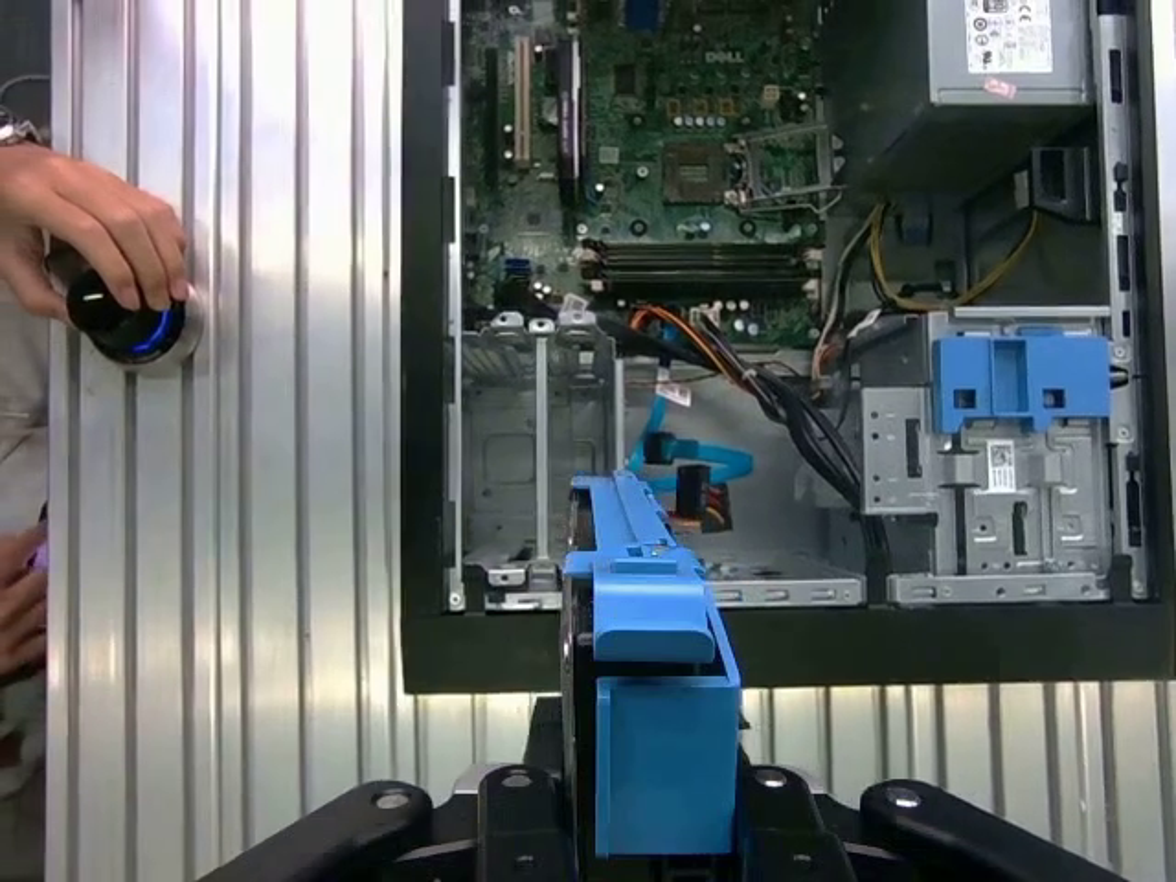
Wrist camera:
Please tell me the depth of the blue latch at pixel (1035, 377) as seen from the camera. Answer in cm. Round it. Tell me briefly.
Approximately 34 centimeters.
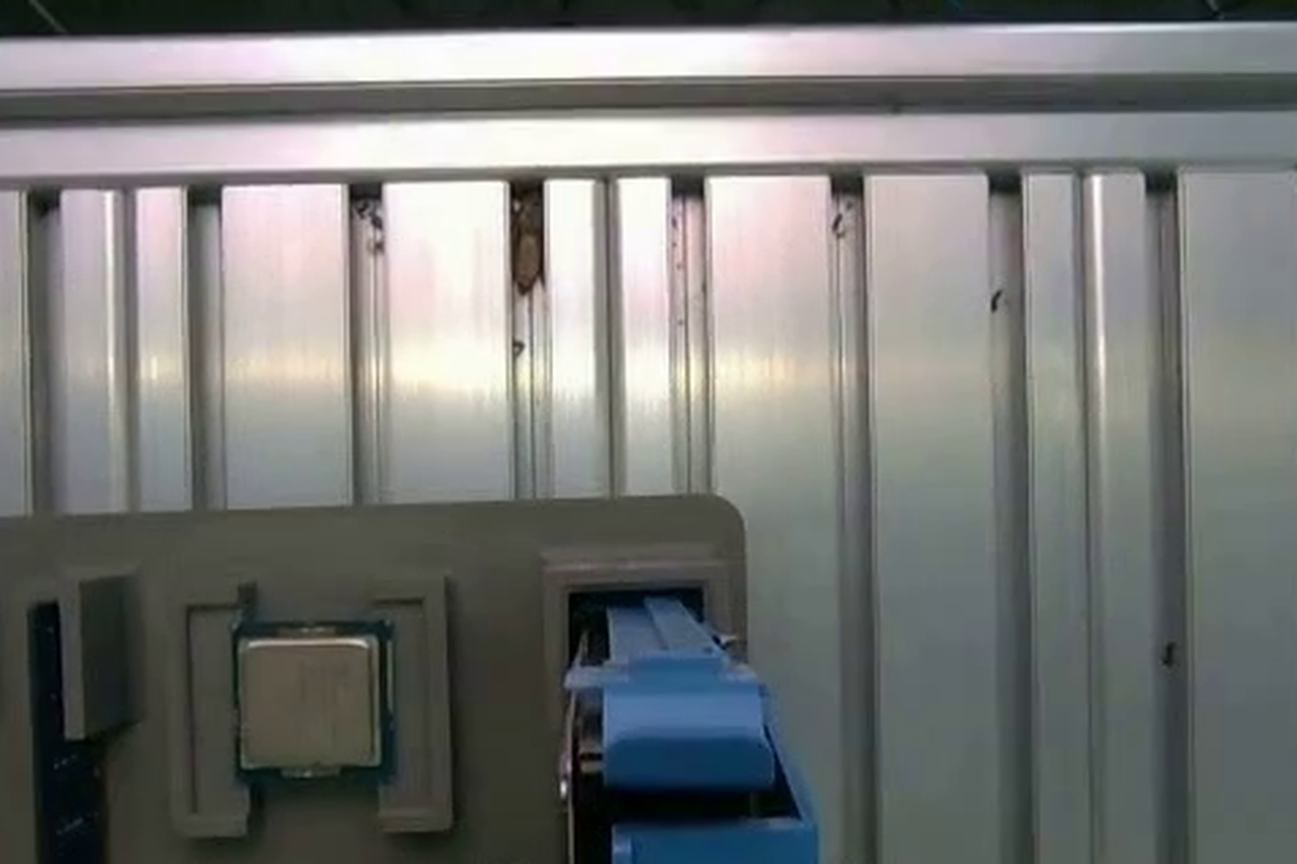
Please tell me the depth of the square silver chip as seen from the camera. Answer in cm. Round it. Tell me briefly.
Approximately 24 centimeters.
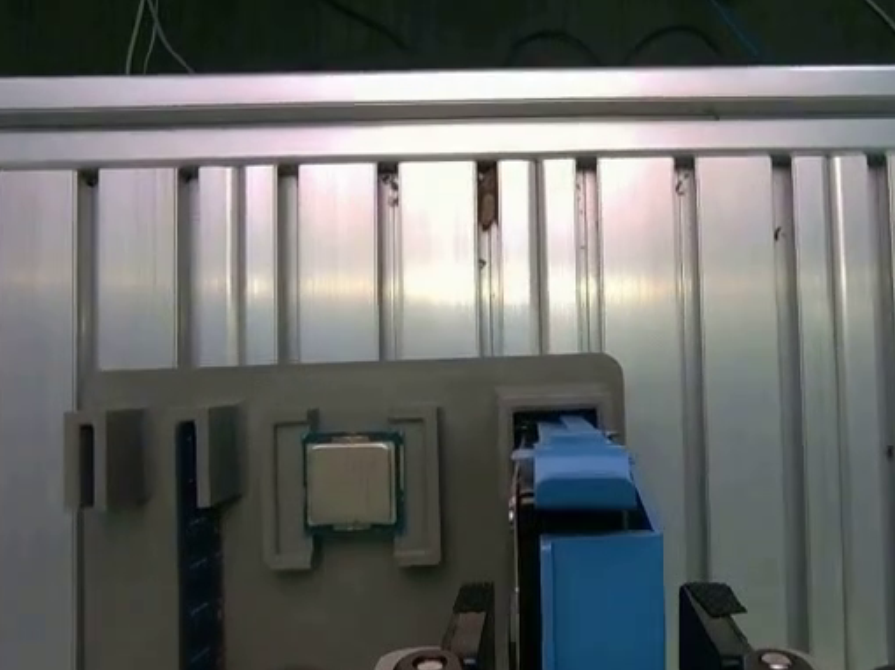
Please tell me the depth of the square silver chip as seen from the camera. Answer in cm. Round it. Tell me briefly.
Approximately 25 centimeters.
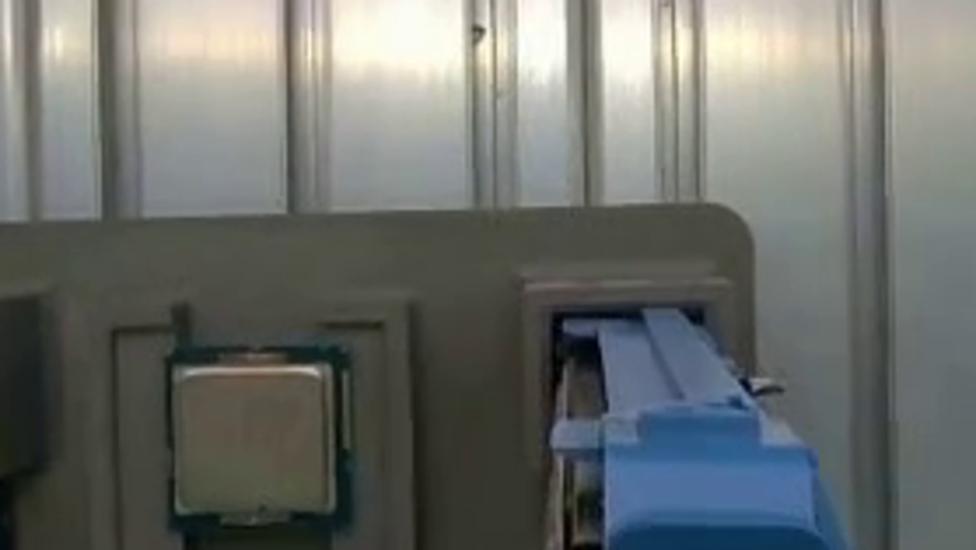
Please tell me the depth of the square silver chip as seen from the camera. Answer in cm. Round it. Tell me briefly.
Approximately 28 centimeters.
